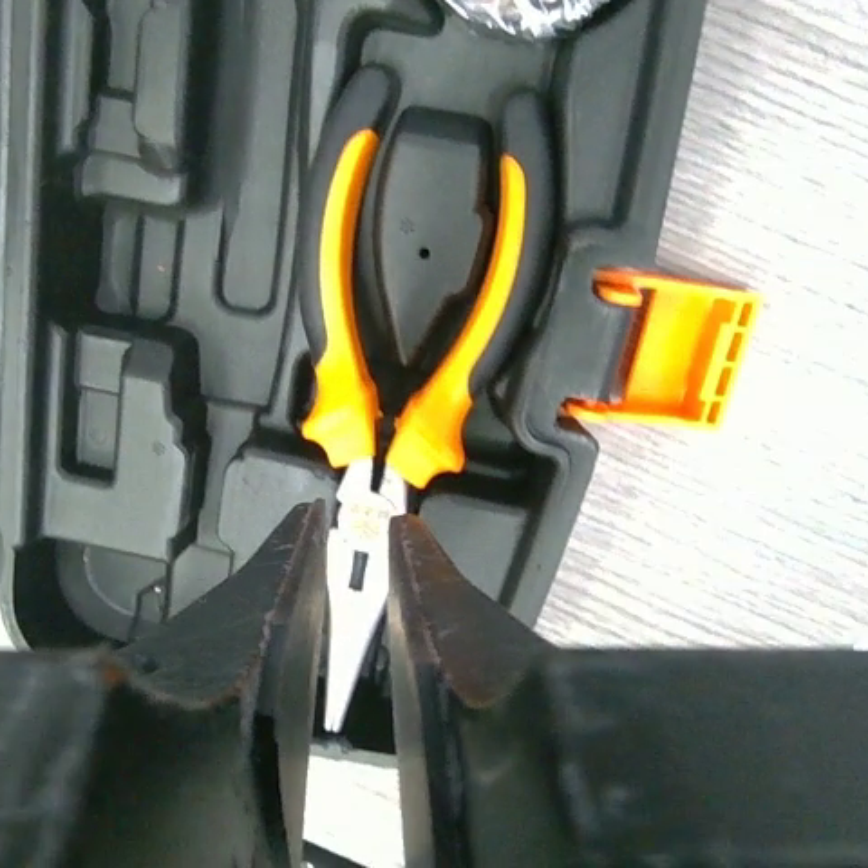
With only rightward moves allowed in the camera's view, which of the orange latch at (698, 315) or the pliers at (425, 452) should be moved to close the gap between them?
the pliers
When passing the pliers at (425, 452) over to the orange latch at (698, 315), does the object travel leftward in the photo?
no
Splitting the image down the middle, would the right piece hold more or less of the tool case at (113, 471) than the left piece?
less
